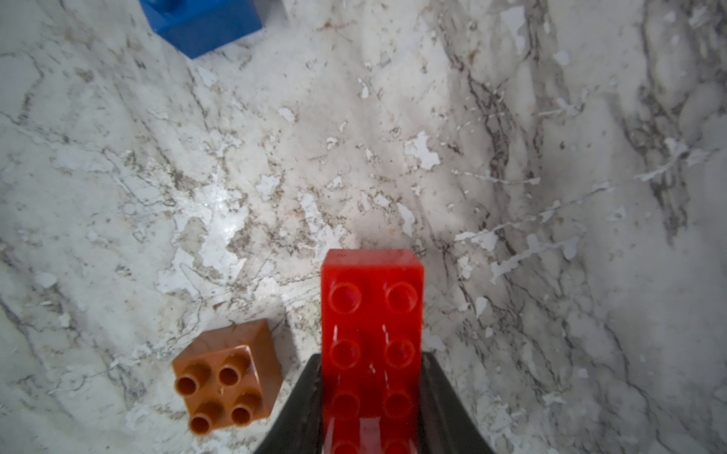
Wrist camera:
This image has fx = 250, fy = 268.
<question>For this image, determine the depth of point 352,148. I need it in millimeters. No need to be exact. Write numbers in words.</question>
<answer>one hundred seven millimetres</answer>
<question>For this image, determine the depth of point 655,58. I need it in millimeters. No need to be exact. Write numbers in words.</question>
<answer>one hundred seven millimetres</answer>
<question>For this image, determine the depth of point 250,30. I need it in millimeters. No need to be exact. Write numbers in words.</question>
<answer>ninety-seven millimetres</answer>
